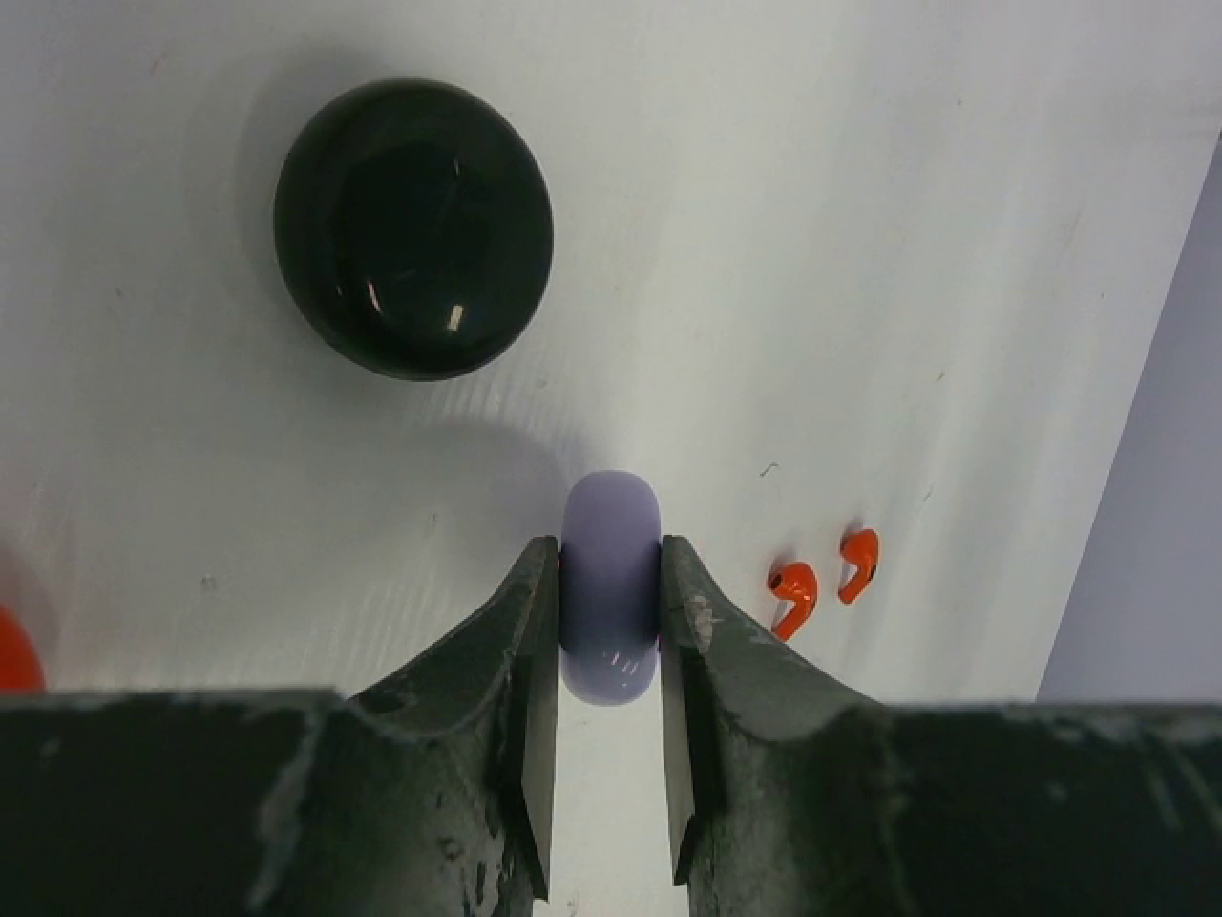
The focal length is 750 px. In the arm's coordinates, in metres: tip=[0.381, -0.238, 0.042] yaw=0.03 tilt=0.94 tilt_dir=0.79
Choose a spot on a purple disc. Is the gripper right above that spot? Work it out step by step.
Purple disc: at (611, 507)
Where the gripper would land: (514, 513)
Error right in the picture ≈ -0.001 m
Error up in the picture ≈ 0.010 m
Picture right, in the arm's axes = (cos(yaw), sin(yaw)) = (cos(0.03), sin(0.03)) = (1.000, 0.030)
Picture up, in the arm's axes = (-sin(yaw), cos(yaw)) = (-0.030, 1.000)
Move = error right × picture right + error up × picture up = -0.001 × (1.000, 0.030) + 0.010 × (-0.030, 1.000) = (-0.001, 0.010) m
New position = tip + move = (0.381, -0.238) + (-0.001, 0.010) = (0.380, -0.228) m
Length of the move = √((-0.001)² + 0.010²) = 0.010 m
Lined up (within 0.02 m)? 0.010 < 0.02, so yes
